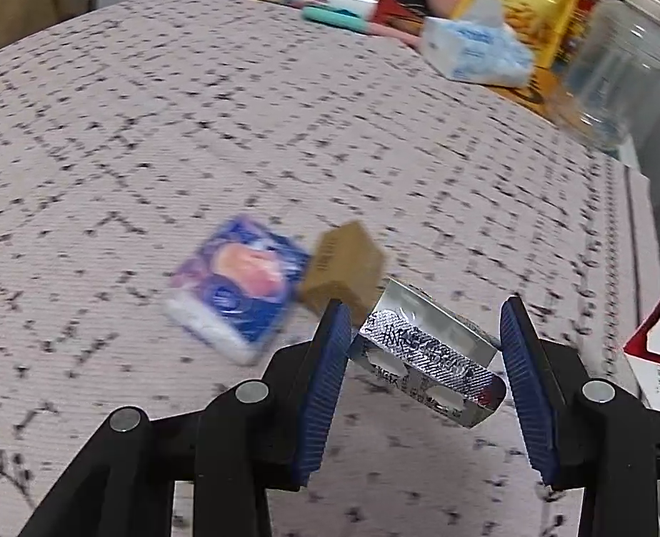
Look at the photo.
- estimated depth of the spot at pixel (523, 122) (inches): 17.8
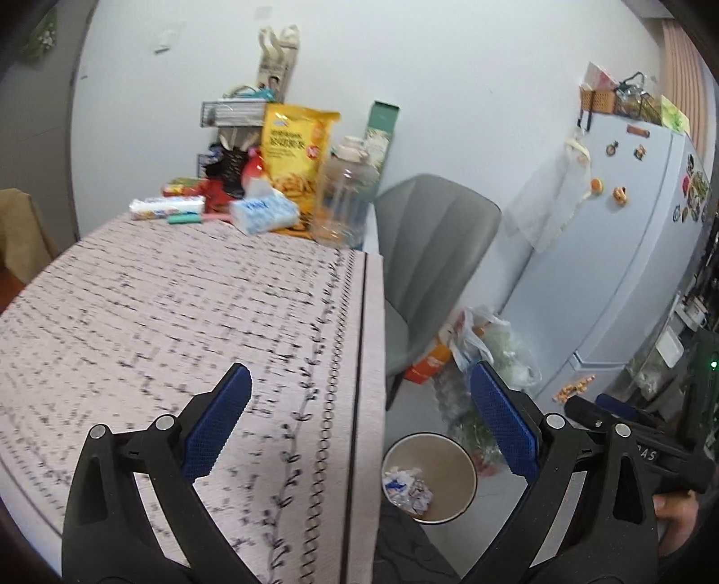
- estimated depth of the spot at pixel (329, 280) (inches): 18.5
